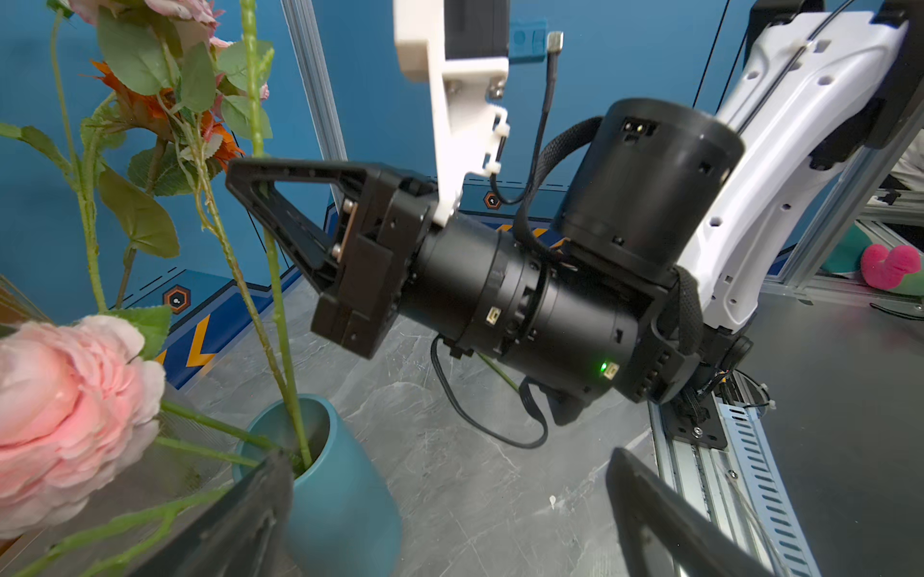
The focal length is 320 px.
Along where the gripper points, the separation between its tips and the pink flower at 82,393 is 4.1 centimeters.
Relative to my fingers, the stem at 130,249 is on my left.
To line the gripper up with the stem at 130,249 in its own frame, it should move 29.5 centimeters to the left and 2.2 centimeters down.
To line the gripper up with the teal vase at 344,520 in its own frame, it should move 8.0 centimeters to the left and 17.9 centimeters down.
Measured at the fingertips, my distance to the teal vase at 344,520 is 21.4 centimeters.
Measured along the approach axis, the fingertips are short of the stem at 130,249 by 22.5 centimeters.
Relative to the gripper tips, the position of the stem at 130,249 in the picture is higher.
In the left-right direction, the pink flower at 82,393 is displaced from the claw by 15.2 centimeters to the left.
